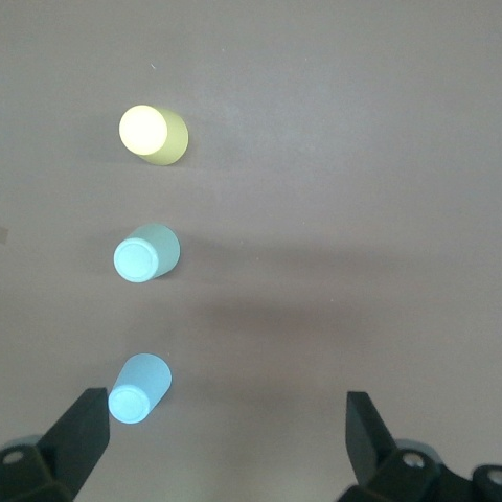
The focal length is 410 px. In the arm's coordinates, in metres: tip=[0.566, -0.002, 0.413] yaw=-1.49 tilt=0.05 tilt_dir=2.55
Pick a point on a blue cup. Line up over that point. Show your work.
Blue cup: at (149, 253)
Where the gripper would land: (256, 249)
Gap right in the image ≈ -0.130 m
Gap up in the image ≈ 0.008 m
Image right, in the arm's axes = (cos(yaw), sin(yaw)) = (cos(-1.49), sin(-1.49)) = (0.081, -0.997)
Image up, in the arm's axes = (-sin(yaw), cos(yaw)) = (0.997, 0.081)
Move = gap right * image right + gap up * image up = -0.130 * (0.081, -0.997) + 0.008 * (0.997, 0.081) = (-0.003, 0.130) m
Goal = tip + move = (0.566, -0.002) + (-0.003, 0.130) = (0.563, 0.128) m
Distance to move = sqrt((-0.003)^2 + 0.130^2) = 0.130 m
Lined up already (within 0.02 m)? 0.130 >= 0.02, so no
